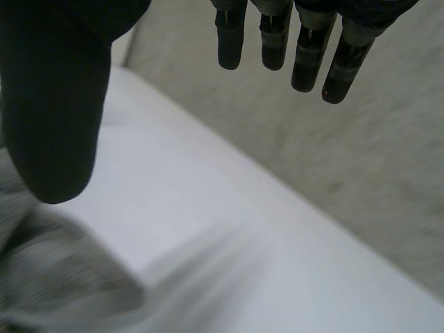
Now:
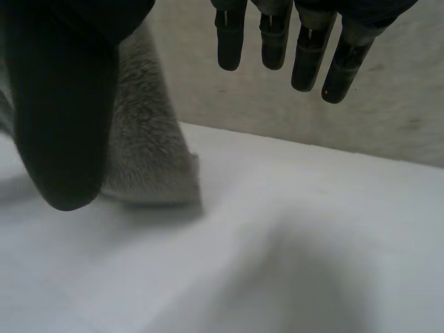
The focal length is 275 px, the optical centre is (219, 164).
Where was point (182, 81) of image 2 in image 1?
[183, 64]
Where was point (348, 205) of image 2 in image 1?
[259, 229]
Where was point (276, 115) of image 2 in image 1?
[245, 132]
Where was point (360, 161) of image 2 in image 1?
[288, 196]
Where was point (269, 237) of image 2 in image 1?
[193, 233]
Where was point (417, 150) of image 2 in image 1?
[329, 205]
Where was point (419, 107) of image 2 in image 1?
[344, 176]
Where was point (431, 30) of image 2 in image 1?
[374, 128]
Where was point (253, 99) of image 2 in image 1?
[233, 110]
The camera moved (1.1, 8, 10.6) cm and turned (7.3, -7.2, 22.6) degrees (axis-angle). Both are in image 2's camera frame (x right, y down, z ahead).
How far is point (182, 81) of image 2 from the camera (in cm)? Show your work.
In image 1: (183, 64)
Lens distortion: small
With the camera's turn undone = (183, 64) rotated by (-7.3, 7.2, -22.6) degrees = (190, 116)
Shift in y = 116 − 81 = 35 px
Pixels from centre = 116 − 164 = -48 px
Depth = (focal length × move down − pixels from centre × move ahead) / shift = (275 × 8 − (-48) × 10.6) / 35 = (2200 − (-508.8)) / 35 = 2708.8 / 35 = 77.4 cm
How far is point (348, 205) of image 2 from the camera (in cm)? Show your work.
In image 1: (259, 229)
Lens distortion: small
With the camera's turn undone = (259, 229) rotated by (-7.3, 7.2, -22.6) degrees = (327, 240)
Shift in y = 240 − 205 = 35 px
Pixels from centre = 240 − 164 = 76 px
Depth = (focal length × move down − pixels from centre × move ahead) / shift = (275 × 8 − 76 × 10.6) / 35 = (2200 − 805.6) / 35 = 1394.4 / 35 = 39.8 cm
